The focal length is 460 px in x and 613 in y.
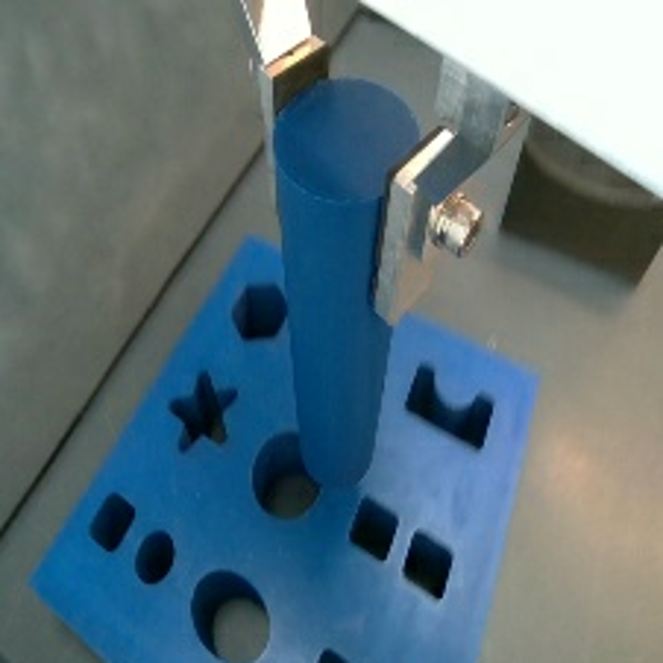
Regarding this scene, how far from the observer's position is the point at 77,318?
352 millimetres

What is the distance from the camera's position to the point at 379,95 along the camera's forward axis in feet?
0.47

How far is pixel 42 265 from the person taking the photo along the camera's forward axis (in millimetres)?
338

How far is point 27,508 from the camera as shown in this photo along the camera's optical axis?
0.32 metres

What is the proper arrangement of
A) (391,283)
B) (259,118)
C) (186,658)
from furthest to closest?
(259,118) → (186,658) → (391,283)

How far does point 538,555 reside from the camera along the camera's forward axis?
301 millimetres

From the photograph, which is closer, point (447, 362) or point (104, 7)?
point (447, 362)

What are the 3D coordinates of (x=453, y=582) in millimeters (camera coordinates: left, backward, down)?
(-65, -248, 101)

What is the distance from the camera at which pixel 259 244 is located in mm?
363

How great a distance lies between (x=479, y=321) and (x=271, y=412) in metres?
0.19

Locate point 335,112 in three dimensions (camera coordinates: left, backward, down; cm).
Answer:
(-0.1, -14.1, -5.0)

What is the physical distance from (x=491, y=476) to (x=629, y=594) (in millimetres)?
109

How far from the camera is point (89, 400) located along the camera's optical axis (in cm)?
35.8

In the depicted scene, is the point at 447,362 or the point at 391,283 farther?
the point at 447,362

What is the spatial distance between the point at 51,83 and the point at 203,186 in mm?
138

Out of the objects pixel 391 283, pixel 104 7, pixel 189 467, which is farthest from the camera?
pixel 104 7

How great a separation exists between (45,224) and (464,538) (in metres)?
0.34

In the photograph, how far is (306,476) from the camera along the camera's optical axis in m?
0.33

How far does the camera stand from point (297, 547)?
10.13 inches

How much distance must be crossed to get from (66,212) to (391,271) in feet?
1.06

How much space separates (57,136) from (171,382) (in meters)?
0.18

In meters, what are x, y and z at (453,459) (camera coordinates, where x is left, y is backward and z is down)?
(-0.073, -0.279, 0.058)
